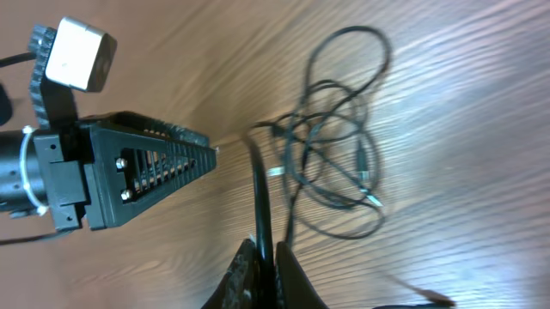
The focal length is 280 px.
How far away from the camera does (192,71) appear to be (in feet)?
1.531

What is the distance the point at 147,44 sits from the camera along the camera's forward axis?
518mm

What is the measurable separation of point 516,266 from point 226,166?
374 millimetres

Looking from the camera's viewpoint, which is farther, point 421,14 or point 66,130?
point 421,14

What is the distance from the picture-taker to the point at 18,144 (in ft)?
0.592

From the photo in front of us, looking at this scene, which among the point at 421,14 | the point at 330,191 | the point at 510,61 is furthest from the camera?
the point at 330,191

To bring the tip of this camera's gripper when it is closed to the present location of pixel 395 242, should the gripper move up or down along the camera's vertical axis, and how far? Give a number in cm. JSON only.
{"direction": "down", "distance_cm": 7.2}

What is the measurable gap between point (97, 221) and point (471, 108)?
1.124ft

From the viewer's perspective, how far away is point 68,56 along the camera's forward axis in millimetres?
185

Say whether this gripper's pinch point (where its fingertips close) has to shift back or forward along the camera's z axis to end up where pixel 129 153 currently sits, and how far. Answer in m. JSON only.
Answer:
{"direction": "forward", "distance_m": 0.085}

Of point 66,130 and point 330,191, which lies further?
point 330,191

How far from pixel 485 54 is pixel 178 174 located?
308mm

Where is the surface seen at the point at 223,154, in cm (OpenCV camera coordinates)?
(-8.0, 0.2, 45.2)

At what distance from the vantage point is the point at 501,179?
276 mm

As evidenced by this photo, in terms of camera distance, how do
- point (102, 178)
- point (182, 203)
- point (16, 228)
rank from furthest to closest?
point (16, 228), point (182, 203), point (102, 178)

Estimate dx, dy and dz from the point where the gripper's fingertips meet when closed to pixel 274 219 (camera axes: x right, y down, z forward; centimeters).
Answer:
(0.3, 6.4, 32.1)

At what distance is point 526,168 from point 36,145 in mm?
404

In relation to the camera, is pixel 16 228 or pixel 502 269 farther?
pixel 16 228

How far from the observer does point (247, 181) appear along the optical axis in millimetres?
433

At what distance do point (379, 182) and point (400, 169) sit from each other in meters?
0.029

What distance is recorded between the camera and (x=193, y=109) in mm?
474

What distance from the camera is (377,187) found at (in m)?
0.337

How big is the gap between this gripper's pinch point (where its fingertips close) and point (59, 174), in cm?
15.4

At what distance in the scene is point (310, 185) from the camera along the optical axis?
38.0 centimetres

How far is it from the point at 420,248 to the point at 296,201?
161 millimetres

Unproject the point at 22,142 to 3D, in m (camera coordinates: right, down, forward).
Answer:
(-0.163, -0.007, 0.180)

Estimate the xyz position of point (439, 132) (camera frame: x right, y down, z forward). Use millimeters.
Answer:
(180, -22, 299)
